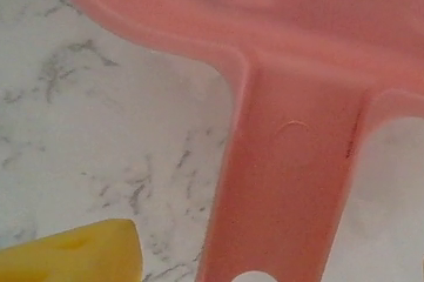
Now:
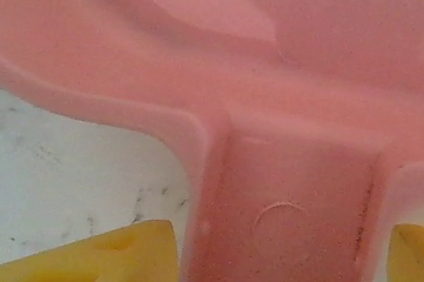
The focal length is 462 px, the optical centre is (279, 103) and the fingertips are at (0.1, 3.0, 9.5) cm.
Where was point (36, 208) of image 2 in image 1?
[104, 148]
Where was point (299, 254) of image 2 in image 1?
[305, 159]
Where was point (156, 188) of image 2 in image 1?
[202, 129]
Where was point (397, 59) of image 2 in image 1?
[387, 23]
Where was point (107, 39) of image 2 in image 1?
out of view
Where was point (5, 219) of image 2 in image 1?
[78, 157]
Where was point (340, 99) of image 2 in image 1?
[341, 52]
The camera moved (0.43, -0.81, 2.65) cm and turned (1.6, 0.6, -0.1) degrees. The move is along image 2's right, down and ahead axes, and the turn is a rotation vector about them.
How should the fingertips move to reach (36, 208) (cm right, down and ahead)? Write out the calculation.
Match in image 1: (104, 148)
Lens distortion: small
With the camera's turn undone = (104, 148) rotated by (-1.6, -0.6, 0.1) degrees = (98, 161)
Disparity in x = 98 − 36 = 62 px
Pixels from centre = 98 − 279 = -181 px
Depth = (focal length × move right − pixels from centre × move ahead) / disparity = (462 × 0.43 − (-181) × 2.65) / 62 = (198.66 − (-479.65)) / 62 = 678.31 / 62 = 10.9 cm
Right of the camera = (x − centre x) × depth / focal length = (36 − 279) × 10.9 / 462 = -5.7 cm
Down from the camera = (y − centre y) × depth / focal length = (208 − 103) × 10.9 / 462 = 2.5 cm
Offset = (right, down, depth) − fingertips = (-5.7, 2.5, 10.9) − (0.1, 3.0, 9.5) = (-5.8, -0.5, 1.4) cm
Between the fingers? no
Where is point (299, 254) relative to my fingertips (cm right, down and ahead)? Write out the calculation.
Match in image 1: (305, 159)
Lens distortion: small
With the camera's turn undone = (305, 159) rotated by (-1.6, -0.6, 0.1) degrees = (300, 172)
Disparity in y = 172 − 254 = -82 px
Pixels from centre = 172 − 103 = 69 px
Depth = (focal length × move down − pixels from centre × move ahead) / disparity = (462 × (-0.81) − 69 × 2.65) / (-82) = (-374.22 − 182.85) / (-82) = -557.07 / (-82) = 6.8 cm
Right of the camera = (x − centre x) × depth / focal length = (299 − 279) × 6.8 / 462 = 0.3 cm
Down from the camera = (y − centre y) × depth / focal length = (254 − 103) × 6.8 / 462 = 2.2 cm
Offset = (right, down, depth) − fingertips = (0.3, 2.2, 6.8) − (0.1, 3.0, 9.5) = (0.2, -0.8, -2.7) cm
Between the fingers? no
